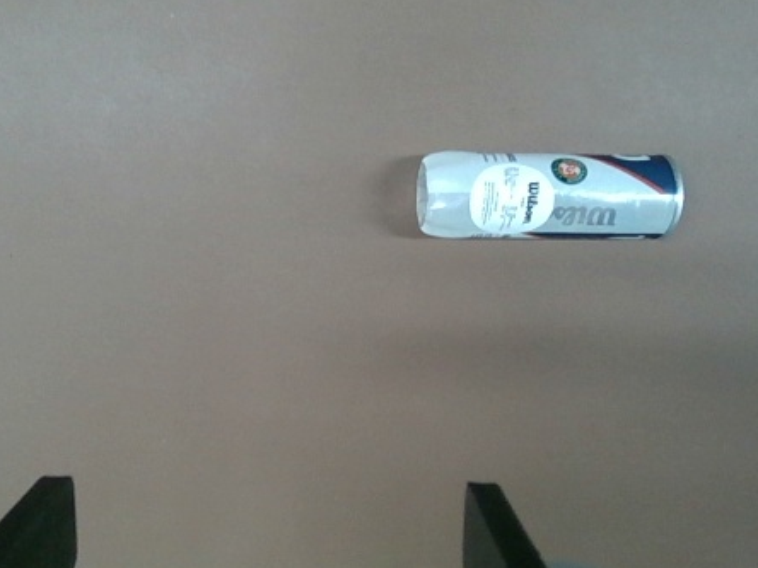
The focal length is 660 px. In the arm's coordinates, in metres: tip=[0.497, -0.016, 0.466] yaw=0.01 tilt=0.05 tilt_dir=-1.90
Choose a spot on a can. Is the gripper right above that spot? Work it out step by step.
Can: at (536, 195)
Going straight down, the gripper lands at: (309, 270)
Gap right in the picture ~ 0.192 m
Gap up in the picture ~ 0.069 m
Picture right, in the arm's axes = (cos(yaw), sin(yaw)) = (cos(0.01), sin(0.01)) = (1.000, 0.010)
Picture up, in the arm's axes = (-sin(yaw), cos(yaw)) = (-0.010, 1.000)
Move = gap right * picture right + gap up * picture up = 0.192 * (1.000, 0.010) + 0.069 * (-0.010, 1.000) = (0.191, 0.071) m
New position = tip + move = (0.497, -0.016) + (0.191, 0.071) = (0.688, 0.055) m
Distance to move = sqrt(0.191**2 + 0.071**2) = 0.204 m
Lined up (within 0.02 m)? 0.204 >= 0.02, so no
